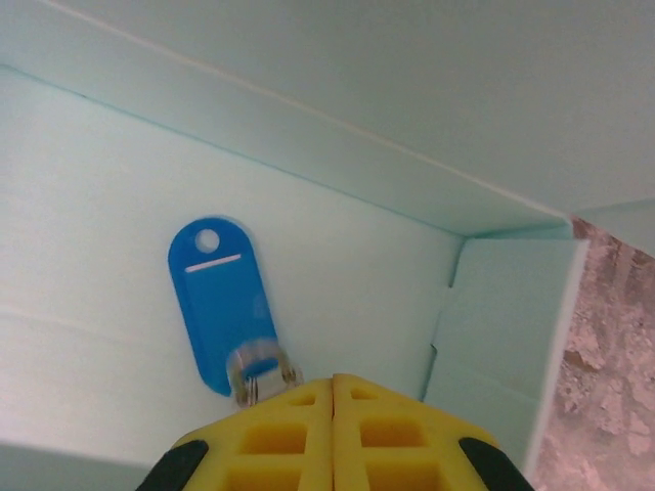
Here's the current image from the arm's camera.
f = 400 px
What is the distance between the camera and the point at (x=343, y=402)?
That's 77 mm.

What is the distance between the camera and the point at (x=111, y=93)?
That's 94 mm.

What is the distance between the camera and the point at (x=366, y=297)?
That's 122 mm.

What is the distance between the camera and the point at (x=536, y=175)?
That's 78 mm.

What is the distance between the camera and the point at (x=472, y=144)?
That's 73 mm.

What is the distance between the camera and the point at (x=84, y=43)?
That's 74 mm.

